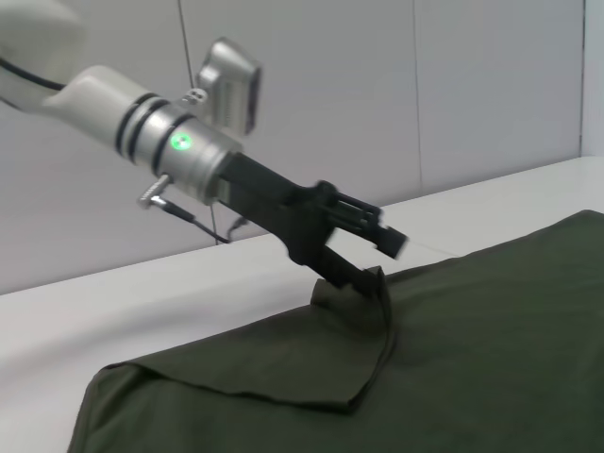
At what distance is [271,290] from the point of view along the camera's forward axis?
63.7cm

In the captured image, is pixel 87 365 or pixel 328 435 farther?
pixel 87 365

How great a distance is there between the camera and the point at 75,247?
760 mm

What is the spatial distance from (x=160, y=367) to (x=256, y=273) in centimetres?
25.5

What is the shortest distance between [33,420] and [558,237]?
569mm

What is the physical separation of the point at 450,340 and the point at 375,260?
0.247 metres

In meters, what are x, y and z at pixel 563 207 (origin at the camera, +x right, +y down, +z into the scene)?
(0.363, -0.029, 0.819)

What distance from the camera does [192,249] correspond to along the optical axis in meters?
0.834

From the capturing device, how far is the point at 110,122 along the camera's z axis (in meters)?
0.455

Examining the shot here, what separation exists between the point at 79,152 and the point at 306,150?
0.325m

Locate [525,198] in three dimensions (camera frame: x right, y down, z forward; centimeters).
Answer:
(33.7, -4.5, 89.3)

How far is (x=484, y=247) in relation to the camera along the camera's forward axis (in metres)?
0.687

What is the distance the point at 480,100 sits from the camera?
1012mm

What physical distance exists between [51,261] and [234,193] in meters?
0.408

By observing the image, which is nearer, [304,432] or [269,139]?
[304,432]

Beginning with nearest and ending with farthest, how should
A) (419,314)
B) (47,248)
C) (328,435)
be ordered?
(328,435), (419,314), (47,248)

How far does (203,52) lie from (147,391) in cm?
50.3

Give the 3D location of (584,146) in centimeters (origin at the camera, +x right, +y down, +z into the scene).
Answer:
(54.4, -15.9, 113.4)

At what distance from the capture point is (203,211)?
0.830 m

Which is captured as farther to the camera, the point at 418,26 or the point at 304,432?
the point at 418,26

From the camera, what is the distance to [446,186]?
1.025m

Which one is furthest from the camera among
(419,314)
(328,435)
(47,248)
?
(47,248)

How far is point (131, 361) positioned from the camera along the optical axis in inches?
18.31
